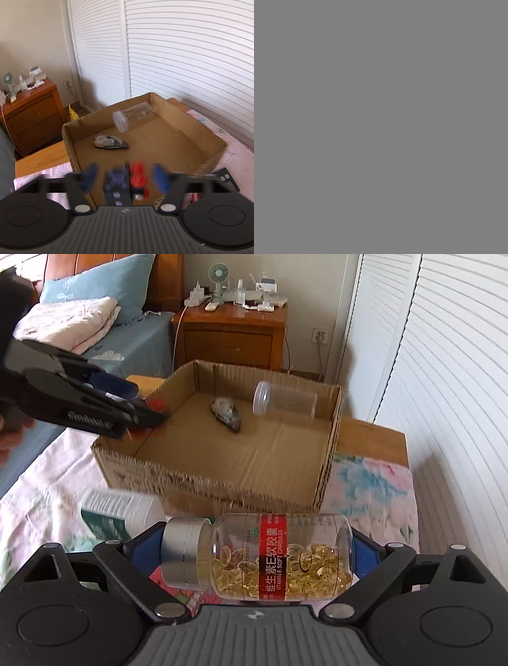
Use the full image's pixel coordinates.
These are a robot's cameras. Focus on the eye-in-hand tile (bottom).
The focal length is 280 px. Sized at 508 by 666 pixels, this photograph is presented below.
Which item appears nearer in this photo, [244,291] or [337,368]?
[244,291]

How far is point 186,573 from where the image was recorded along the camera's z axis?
0.368ft

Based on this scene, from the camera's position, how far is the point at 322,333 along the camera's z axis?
4.714ft

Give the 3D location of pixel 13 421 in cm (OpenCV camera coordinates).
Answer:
(-18.2, -3.0, 15.8)

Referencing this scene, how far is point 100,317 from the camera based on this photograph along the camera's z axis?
2.989 ft

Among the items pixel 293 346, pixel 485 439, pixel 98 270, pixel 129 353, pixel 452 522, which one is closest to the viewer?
pixel 485 439

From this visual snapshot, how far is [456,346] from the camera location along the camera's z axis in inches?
15.58

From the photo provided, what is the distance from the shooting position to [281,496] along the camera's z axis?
0.325 meters

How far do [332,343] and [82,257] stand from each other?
1477mm

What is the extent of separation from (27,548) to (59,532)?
54 millimetres

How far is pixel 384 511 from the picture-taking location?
330mm

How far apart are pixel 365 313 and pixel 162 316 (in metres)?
0.887

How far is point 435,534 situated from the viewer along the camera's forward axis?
431 mm

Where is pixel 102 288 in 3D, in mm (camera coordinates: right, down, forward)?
(-677, -766, 978)

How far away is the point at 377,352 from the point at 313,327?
2.069 feet

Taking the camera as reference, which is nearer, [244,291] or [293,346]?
[244,291]

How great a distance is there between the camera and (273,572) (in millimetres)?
110
